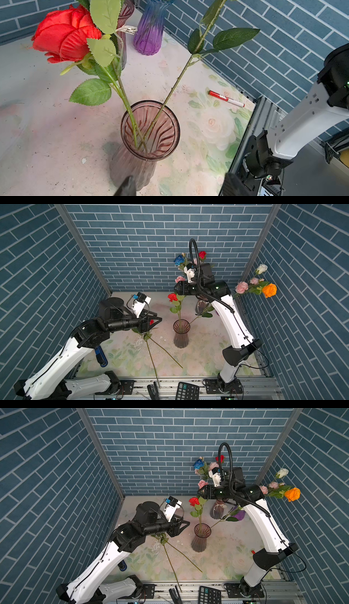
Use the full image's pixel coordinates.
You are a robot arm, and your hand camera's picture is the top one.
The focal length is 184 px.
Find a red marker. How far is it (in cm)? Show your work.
Pixel: (226, 99)
Opposite edges: (209, 92), (244, 106)
Size in the image = √((244 - 209)² + (106 - 92)²) = 38 px
True size ≈ 15.1 cm
Distance from the camera = focal length × true size / size in the image = 184 × 15.1 / 38 = 73.1 cm
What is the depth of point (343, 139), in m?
0.669
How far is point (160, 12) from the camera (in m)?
0.586
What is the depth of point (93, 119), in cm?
49.4
